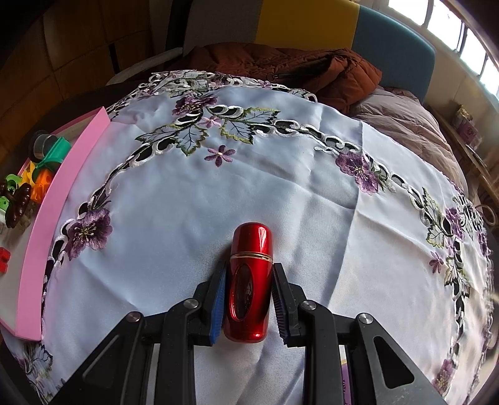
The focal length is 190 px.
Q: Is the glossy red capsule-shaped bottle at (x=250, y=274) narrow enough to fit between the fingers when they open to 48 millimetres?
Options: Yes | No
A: Yes
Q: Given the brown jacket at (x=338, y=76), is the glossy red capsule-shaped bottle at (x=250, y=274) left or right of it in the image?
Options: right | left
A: left
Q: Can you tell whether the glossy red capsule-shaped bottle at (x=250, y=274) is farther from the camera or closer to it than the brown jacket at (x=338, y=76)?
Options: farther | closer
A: closer
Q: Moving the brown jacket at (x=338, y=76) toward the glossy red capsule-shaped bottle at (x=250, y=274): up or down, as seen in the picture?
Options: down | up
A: down
